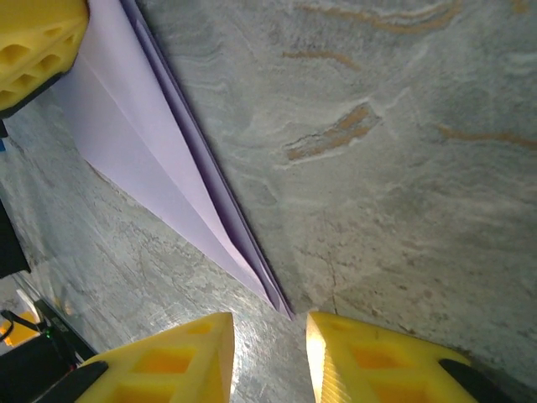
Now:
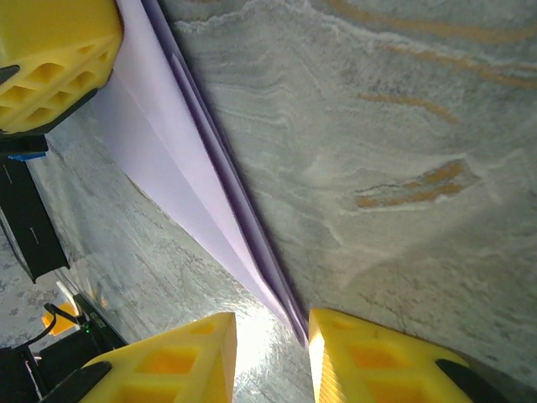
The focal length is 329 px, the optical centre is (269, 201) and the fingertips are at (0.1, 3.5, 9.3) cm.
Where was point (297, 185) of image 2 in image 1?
[238, 146]
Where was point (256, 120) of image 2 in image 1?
[201, 88]
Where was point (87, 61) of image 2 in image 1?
[53, 44]
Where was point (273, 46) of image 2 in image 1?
[213, 15]
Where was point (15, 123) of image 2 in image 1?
out of view
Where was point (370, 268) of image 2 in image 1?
[302, 219]
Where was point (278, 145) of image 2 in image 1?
[221, 110]
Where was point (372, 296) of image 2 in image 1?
[306, 247]
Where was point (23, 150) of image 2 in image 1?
out of view
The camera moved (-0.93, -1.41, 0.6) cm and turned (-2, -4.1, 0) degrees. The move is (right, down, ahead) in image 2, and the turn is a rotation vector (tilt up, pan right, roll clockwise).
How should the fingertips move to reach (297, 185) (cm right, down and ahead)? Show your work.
Same point in image 1: (238, 146)
Lens distortion: small
Without the rotation = (238, 146) rotated by (2, 4.1, 0) degrees = (262, 134)
Parallax in y = 134 - 185 = -51 px
Pixels from centre = 134 - 201 = -67 px
Depth = (focal length × move down - pixels from centre × move ahead) / parallax = (329 × (-1.41) - (-67) × 0.6) / (-51) = (-463.89 - (-40.2)) / (-51) = -423.69 / (-51) = 8.3 cm
Right of the camera = (x - centre x) × depth / focal length = (297 - 269) × 8.3 / 329 = 0.7 cm
Down from the camera = (y - centre y) × depth / focal length = (185 - 201) × 8.3 / 329 = -0.4 cm
From the fingertips = (right, down, depth) - fingertips = (0.7, -0.4, 8.3) - (0.1, 3.5, 9.3) = (0.6, -3.9, -1.0) cm
Is that point where the fingertips would close? no
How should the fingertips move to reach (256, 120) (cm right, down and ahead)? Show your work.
Same point in image 1: (201, 88)
Lens distortion: small
Without the rotation = (201, 88) rotated by (2, 4.1, 0) degrees = (225, 76)
Parallax in y = 76 - 120 = -44 px
Pixels from centre = 76 - 201 = -125 px
Depth = (focal length × move down - pixels from centre × move ahead) / parallax = (329 × (-1.41) - (-125) × 0.6) / (-44) = (-463.89 - (-75)) / (-44) = -388.89 / (-44) = 8.8 cm
Right of the camera = (x - centre x) × depth / focal length = (256 - 269) × 8.8 / 329 = -0.3 cm
Down from the camera = (y - centre y) × depth / focal length = (120 - 201) × 8.8 / 329 = -2.2 cm
From the fingertips = (right, down, depth) - fingertips = (-0.3, -2.2, 8.8) - (0.1, 3.5, 9.3) = (-0.4, -5.7, -0.5) cm
Is that point where the fingertips would close? no
